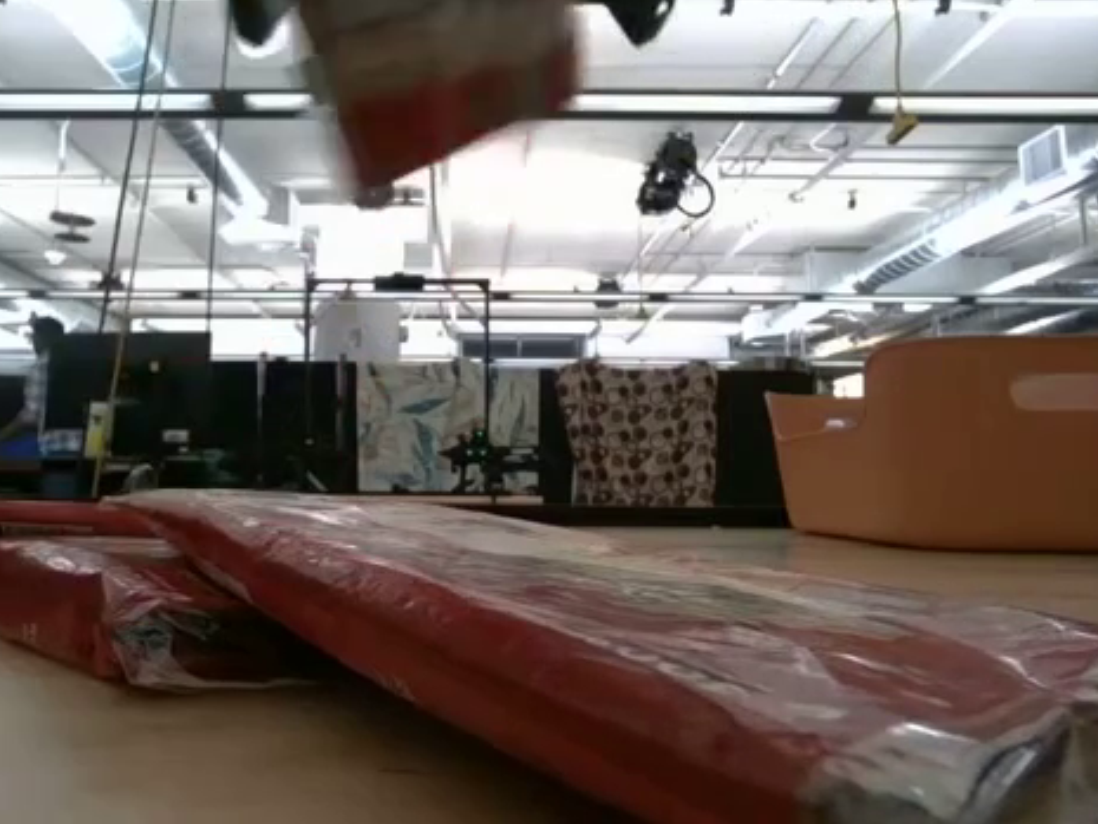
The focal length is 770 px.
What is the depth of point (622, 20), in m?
0.492
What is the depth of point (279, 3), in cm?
41.3
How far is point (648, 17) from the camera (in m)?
0.467
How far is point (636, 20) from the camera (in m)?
0.493
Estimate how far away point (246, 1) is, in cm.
38.3
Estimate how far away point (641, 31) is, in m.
0.479
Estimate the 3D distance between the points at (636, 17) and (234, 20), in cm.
25.4
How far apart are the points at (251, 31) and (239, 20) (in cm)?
0.8
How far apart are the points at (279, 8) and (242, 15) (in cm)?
2.7
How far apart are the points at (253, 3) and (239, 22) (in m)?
0.021
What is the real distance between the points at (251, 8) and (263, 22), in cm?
1.2
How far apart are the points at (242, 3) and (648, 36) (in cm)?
25.2
